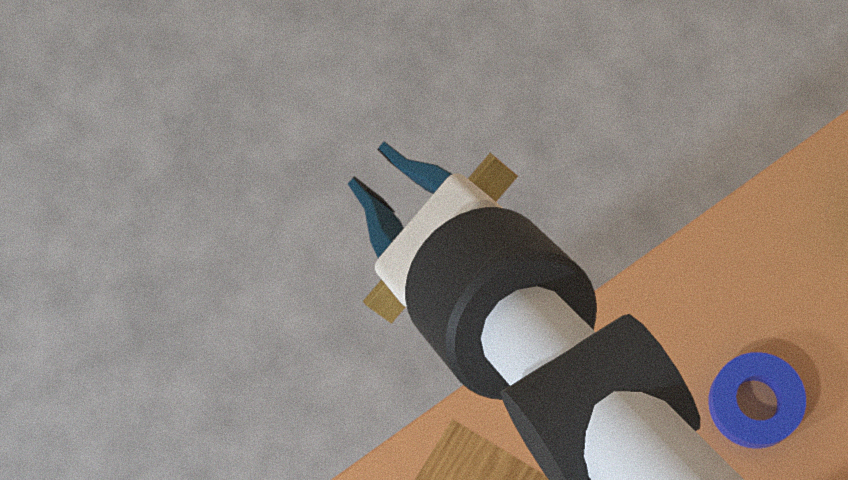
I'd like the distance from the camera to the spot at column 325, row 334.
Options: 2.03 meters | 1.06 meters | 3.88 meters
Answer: 2.03 meters
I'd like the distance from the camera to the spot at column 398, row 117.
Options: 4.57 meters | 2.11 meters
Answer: 2.11 meters
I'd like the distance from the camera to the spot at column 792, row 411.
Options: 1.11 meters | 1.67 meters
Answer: 1.11 meters
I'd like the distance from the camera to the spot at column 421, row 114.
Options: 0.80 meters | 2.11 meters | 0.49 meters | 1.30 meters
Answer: 2.11 meters
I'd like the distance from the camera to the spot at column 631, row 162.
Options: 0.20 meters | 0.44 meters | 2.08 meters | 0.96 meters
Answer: 2.08 meters
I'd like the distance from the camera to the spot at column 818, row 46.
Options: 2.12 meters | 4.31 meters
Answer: 2.12 meters
